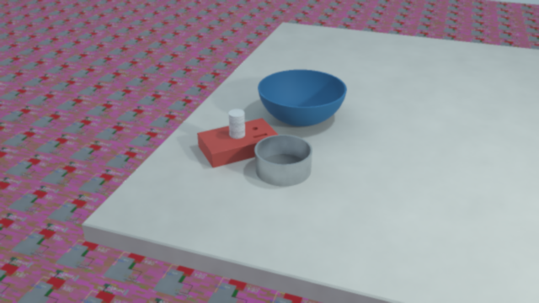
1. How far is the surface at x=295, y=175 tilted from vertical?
About 1°.
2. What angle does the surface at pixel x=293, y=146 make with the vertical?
About 1°.
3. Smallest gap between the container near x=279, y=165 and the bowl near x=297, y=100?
About 4.9 centimeters.
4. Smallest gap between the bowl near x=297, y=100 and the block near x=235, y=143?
About 1.5 centimeters.
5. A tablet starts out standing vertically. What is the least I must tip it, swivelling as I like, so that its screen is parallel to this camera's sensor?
About 33°.
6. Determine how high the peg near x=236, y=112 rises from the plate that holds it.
About 3.6 centimeters.
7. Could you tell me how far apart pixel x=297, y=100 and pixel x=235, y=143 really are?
About 18.8 centimeters.
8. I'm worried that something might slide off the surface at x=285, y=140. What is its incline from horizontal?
About 89°.
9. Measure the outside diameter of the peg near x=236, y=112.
About 2.2 centimeters.
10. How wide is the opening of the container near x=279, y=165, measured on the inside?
About 7.2 centimeters.
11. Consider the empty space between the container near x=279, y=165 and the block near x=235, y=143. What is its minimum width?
About 0.8 centimeters.
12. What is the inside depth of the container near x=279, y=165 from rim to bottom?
About 3.1 centimeters.
